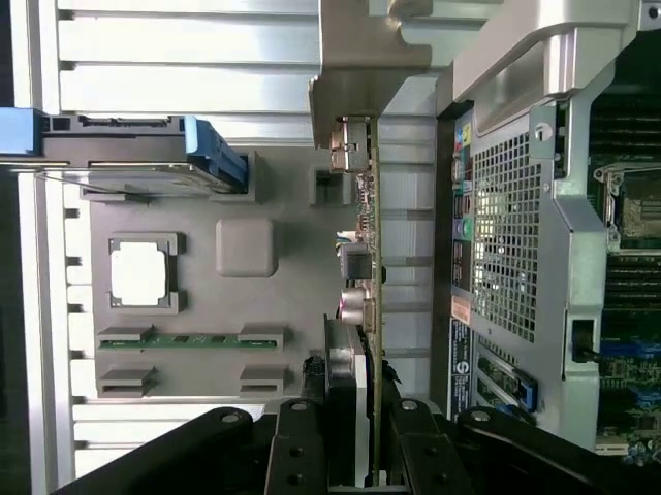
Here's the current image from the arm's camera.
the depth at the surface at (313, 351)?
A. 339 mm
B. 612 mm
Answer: A. 339 mm
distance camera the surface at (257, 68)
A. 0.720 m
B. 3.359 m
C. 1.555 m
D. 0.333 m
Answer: D. 0.333 m
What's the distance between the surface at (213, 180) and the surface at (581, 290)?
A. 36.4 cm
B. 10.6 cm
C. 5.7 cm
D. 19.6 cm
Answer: D. 19.6 cm
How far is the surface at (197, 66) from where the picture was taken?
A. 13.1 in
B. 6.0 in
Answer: A. 13.1 in
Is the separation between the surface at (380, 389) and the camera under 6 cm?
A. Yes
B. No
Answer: B. No
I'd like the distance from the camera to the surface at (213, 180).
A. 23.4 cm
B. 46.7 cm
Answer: A. 23.4 cm
